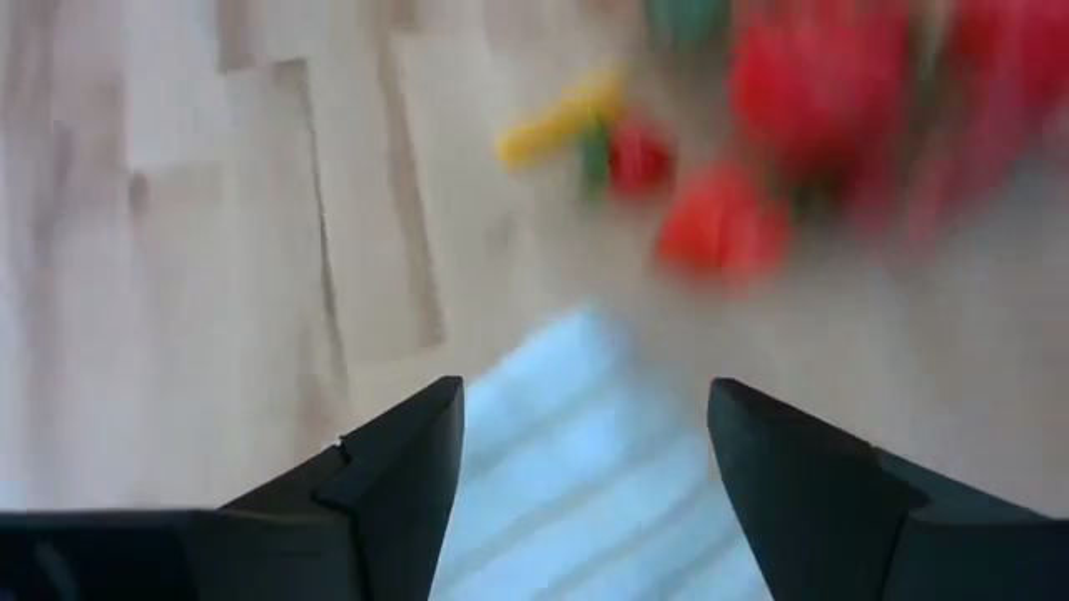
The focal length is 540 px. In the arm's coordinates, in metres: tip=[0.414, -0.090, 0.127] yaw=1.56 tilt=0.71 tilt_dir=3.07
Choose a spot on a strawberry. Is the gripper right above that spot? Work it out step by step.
Strawberry: pixel (725, 231)
Where the gripper would land: (558, 445)
Offset right in the image ≈ 0.064 m
Offset up in the image ≈ 0.078 m
Image right, in the arm's axes = (cos(yaw), sin(yaw)) = (cos(1.56), sin(1.56)) = (0.011, 1.000)
Image up, in the arm's axes = (-sin(yaw), cos(yaw)) = (-1.000, 0.011)
Move = offset right × image right + offset up × image up = 0.064 × (0.011, 1.000) + 0.078 × (-1.000, 0.011) = (-0.077, 0.065) m
Goal = tip + move = (0.414, -0.090) + (-0.077, 0.065) = (0.337, -0.025) m
Distance to move = √((-0.077)² + 0.065²) = 0.101 m
Lined up (within 0.02 m)? 0.101 ≥ 0.02, so no
